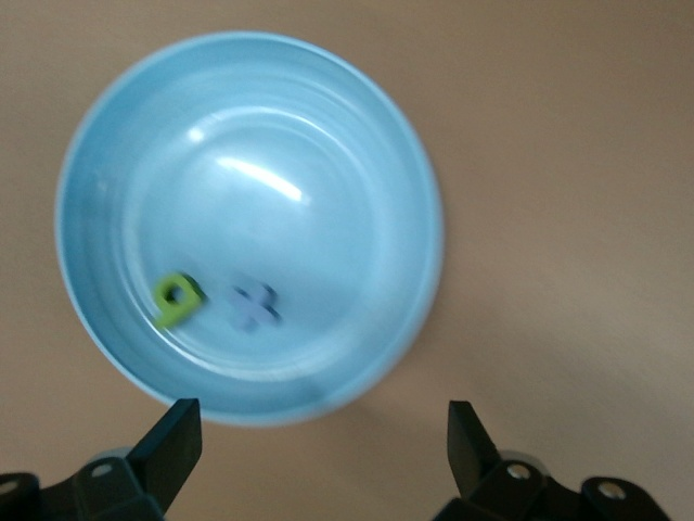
> i need the depth for the spot at pixel (409, 26)
A. 58 inches B. 9 inches C. 17 inches D. 31 inches
B. 9 inches
> distance from camera to the spot at pixel (213, 93)?
A. 19 inches B. 9 inches C. 4 inches
B. 9 inches
> Compute the depth of the spot at pixel (369, 52) in camera coordinates.
A. 9 inches B. 17 inches
A. 9 inches
> Guess how far the spot at pixel (677, 389) is from the lens.
A. 4 inches B. 9 inches C. 41 inches D. 19 inches
B. 9 inches
> Find the depth of the spot at pixel (582, 301).
A. 9 inches B. 5 inches
A. 9 inches
> How far from the spot at pixel (382, 150) is the spot at pixel (677, 389)?
A. 15 inches B. 8 inches
B. 8 inches
